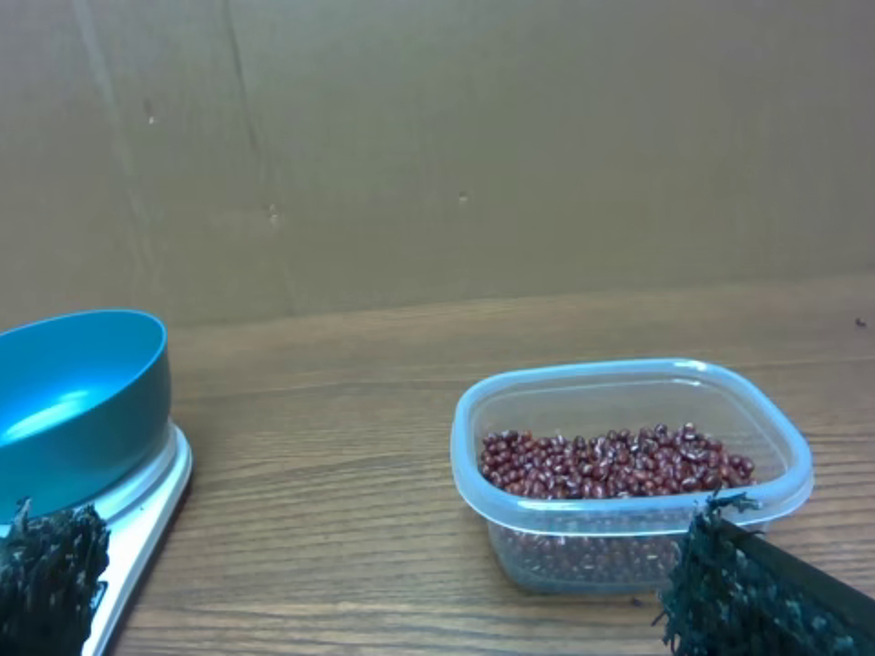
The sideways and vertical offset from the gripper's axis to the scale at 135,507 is 0.157 m left and 0.175 m down.
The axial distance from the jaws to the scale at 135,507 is 0.203 m.
